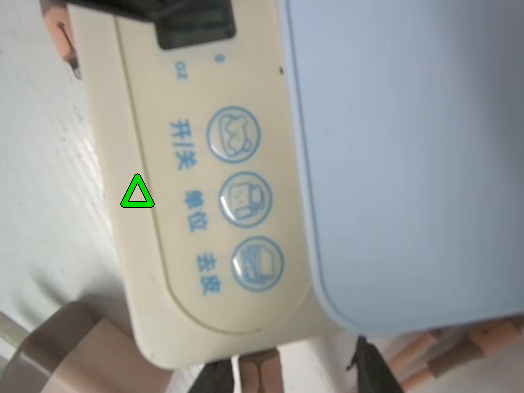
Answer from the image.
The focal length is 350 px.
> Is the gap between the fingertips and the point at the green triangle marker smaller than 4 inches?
yes
